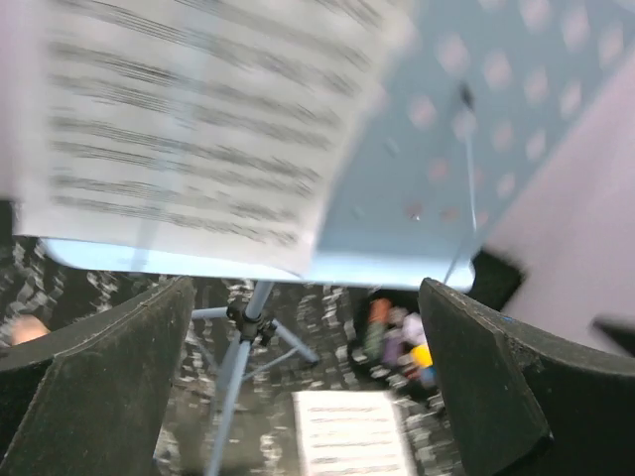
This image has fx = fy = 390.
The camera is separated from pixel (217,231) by 29.9 centimetres.
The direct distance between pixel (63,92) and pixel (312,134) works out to 15.2 centimetres.
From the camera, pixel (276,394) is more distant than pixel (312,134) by 44.4 centimetres.
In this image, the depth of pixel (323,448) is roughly 67.8 centimetres.
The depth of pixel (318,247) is 35.6 centimetres.
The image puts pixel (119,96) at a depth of 22.7 centimetres.
